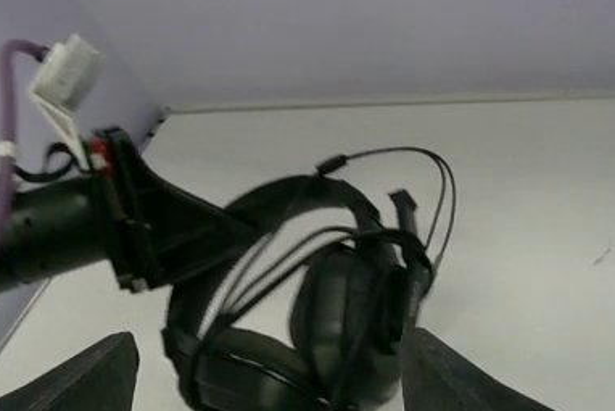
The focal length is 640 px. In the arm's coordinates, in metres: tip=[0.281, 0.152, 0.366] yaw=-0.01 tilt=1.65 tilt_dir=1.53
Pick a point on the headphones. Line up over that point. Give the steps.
Headphones: at (298, 398)
Spot straight below the gripper: below the picture
Offset right in the picture ≈ -0.056 m
Offset up in the picture ≈ 0.082 m
Picture right, in the arm's axes = (cos(yaw), sin(yaw)) = (cos(-0.01), sin(-0.01)) = (1.000, -0.010)
Picture up, in the arm's axes = (-sin(yaw), cos(yaw)) = (0.010, 1.000)
Move = offset right * picture right + offset up * picture up = -0.056 * (1.000, -0.010) + 0.082 * (0.010, 1.000) = (-0.055, 0.083) m
Target = tip + move = (0.281, 0.152) + (-0.055, 0.083) = (0.226, 0.235) m
Distance to move = sqrt((-0.055)^2 + 0.083^2) = 0.100 m
Already lined up (within 0.02 m)? 0.100 >= 0.02, so no
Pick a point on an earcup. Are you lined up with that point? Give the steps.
Earcup: at (342, 298)
Spot straight below the gripper: below the picture
Offset right in the picture ≈ -0.023 m
Offset up in the picture ≈ 0.124 m
Picture right, in the arm's axes = (cos(yaw), sin(yaw)) = (cos(-0.01), sin(-0.01)) = (1.000, -0.010)
Picture up, in the arm's axes = (-sin(yaw), cos(yaw)) = (0.010, 1.000)
Move = offset right * picture right + offset up * picture up = -0.023 * (1.000, -0.010) + 0.124 * (0.010, 1.000) = (-0.022, 0.124) m
Target = tip + move = (0.281, 0.152) + (-0.022, 0.124) = (0.259, 0.276) m
Distance to move = sqrt((-0.022)^2 + 0.124^2) = 0.126 m
Lined up (within 0.02 m)? 0.126 >= 0.02, so no
